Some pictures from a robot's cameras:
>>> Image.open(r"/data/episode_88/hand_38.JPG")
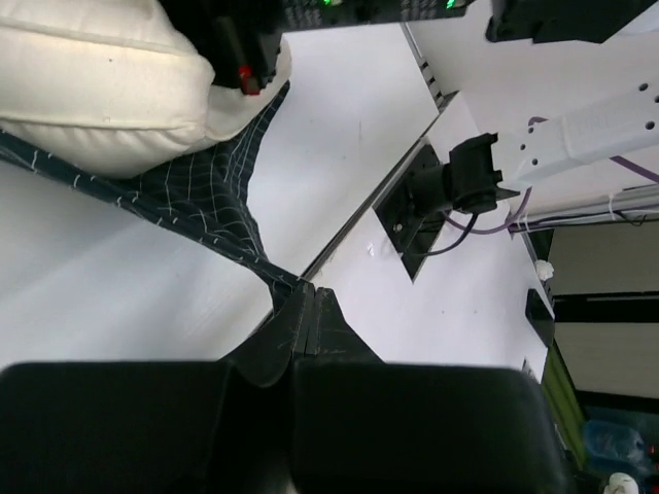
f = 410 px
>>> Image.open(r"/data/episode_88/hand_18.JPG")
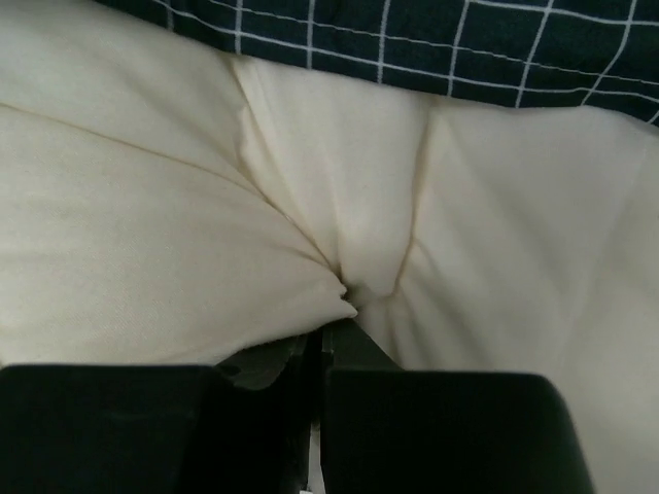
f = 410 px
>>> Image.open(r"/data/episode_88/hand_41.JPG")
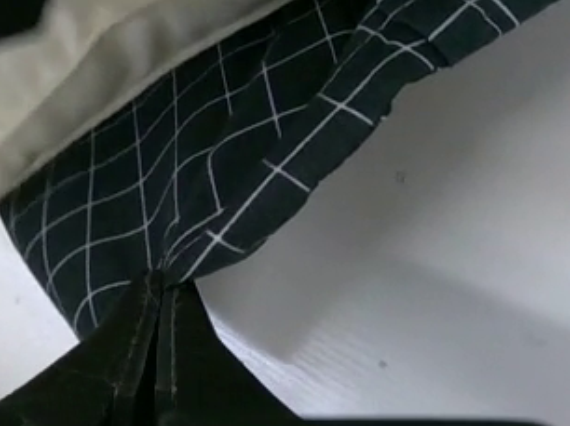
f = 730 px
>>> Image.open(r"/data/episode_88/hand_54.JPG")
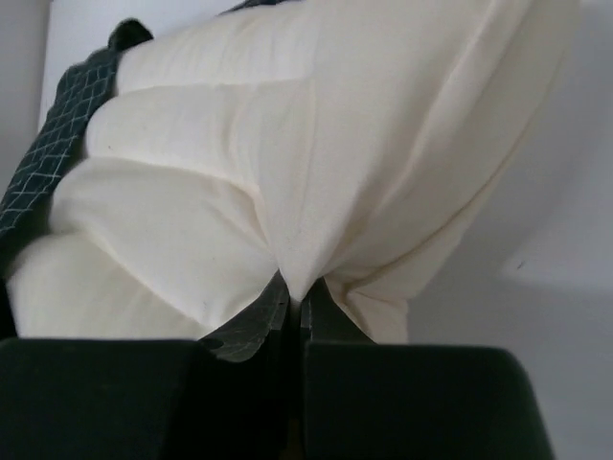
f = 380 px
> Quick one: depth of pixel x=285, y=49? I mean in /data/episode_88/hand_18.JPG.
11.7 cm
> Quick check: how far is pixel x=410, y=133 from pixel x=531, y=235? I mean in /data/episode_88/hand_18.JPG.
5.5 cm
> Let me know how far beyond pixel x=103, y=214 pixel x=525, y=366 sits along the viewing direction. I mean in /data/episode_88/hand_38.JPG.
52.4 cm
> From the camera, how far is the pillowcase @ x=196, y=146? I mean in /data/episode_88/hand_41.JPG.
19.0 cm
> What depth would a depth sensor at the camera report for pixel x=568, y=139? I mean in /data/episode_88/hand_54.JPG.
20.2 cm
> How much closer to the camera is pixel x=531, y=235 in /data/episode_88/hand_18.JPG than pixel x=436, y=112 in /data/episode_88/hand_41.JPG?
9.7 cm
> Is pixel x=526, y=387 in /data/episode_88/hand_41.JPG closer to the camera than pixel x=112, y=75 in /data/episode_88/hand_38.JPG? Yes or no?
No
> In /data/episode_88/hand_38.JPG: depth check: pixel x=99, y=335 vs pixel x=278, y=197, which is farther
Pixel x=278, y=197
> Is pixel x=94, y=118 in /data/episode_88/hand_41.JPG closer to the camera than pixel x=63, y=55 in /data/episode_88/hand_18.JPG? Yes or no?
No
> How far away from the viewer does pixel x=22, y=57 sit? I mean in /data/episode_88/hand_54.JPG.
62.8 cm
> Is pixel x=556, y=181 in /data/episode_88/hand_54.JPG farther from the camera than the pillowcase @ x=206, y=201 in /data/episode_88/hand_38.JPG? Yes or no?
No
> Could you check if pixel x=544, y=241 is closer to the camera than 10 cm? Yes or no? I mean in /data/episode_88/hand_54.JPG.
No
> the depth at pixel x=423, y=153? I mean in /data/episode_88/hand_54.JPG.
15.1 cm
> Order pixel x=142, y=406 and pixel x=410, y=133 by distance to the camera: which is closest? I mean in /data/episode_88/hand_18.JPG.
Pixel x=142, y=406
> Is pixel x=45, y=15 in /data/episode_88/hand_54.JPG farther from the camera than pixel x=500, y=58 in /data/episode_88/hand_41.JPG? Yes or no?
Yes
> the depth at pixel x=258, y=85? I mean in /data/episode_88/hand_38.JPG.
23.1 cm
